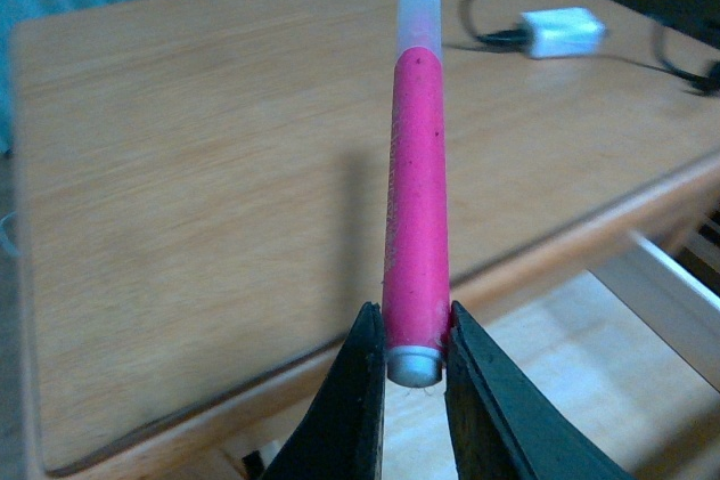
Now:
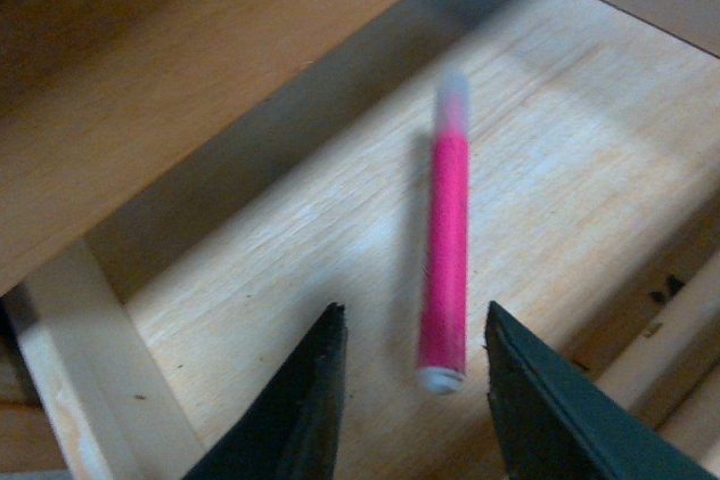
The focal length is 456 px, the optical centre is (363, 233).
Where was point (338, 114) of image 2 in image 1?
hidden
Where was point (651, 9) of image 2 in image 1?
[639, 310]
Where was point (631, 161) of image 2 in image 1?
[616, 409]
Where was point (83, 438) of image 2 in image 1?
out of view
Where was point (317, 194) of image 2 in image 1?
hidden
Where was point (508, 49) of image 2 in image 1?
[546, 304]
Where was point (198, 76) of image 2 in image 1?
hidden
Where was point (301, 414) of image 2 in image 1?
on the gripper
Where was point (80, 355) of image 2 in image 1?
hidden
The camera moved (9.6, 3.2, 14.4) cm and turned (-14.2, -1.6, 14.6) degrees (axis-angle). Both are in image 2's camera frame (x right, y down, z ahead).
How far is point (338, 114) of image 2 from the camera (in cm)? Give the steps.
Match in image 1: hidden, so can't triangulate
Estimated depth ≈ 28.6 cm
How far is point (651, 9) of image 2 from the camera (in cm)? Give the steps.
Match in image 1: (639, 310)
Lens distortion: small
Corrected for the turn = (639, 310) rotated by (14.2, 1.6, -14.6) degrees = (655, 122)
Shift in y = 122 - 9 = 113 px
Pixels from centre = 122 - 233 = -111 px
Depth = (focal length · move down - pixels from centre · move ahead) / shift = (456 · 3.2 - (-111) · 14.4) / 113 = (1459.2 - (-1598.4)) / 113 = 3057.6 / 113 = 27.1 cm
